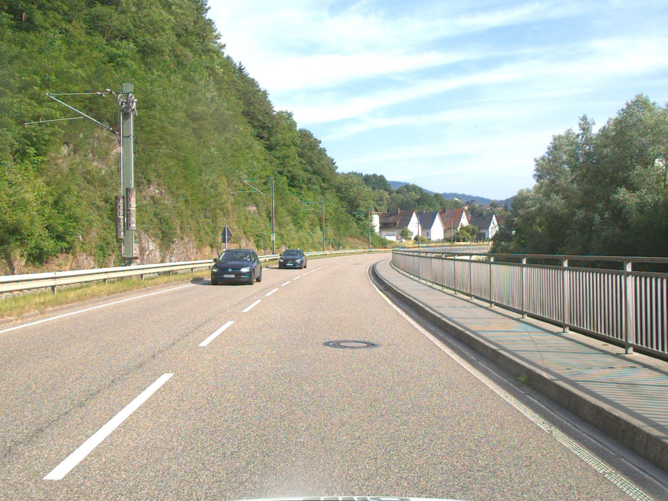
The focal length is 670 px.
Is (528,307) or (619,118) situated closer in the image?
(528,307)

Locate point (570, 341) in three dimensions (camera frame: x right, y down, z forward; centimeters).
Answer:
(352, 129, 1011)

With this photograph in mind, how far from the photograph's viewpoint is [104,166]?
48556mm

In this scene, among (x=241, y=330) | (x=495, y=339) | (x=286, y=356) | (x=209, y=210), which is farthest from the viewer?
(x=209, y=210)

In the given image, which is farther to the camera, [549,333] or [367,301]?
[367,301]

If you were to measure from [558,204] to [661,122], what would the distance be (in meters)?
12.8

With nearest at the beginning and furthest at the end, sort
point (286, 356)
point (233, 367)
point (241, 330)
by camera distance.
point (233, 367) → point (286, 356) → point (241, 330)

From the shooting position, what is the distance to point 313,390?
7.37 meters

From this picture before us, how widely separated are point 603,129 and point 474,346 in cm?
5302

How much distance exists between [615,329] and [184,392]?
5864 millimetres

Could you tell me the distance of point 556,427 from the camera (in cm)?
594

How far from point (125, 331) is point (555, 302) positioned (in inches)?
300

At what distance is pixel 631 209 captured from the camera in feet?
159

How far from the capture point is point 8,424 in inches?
225

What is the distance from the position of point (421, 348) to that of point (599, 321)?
2669 mm

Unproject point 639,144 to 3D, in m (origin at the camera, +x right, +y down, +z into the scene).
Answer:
(23.76, -7.87, 52.87)

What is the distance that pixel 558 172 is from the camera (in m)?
64.9

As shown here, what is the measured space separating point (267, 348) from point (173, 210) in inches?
1787

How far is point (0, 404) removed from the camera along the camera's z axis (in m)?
6.46

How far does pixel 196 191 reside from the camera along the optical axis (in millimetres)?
61199

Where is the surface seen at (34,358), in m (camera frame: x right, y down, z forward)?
(-4.09, 1.40, 9.15)

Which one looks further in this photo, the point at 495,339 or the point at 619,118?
the point at 619,118

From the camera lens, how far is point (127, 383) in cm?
757
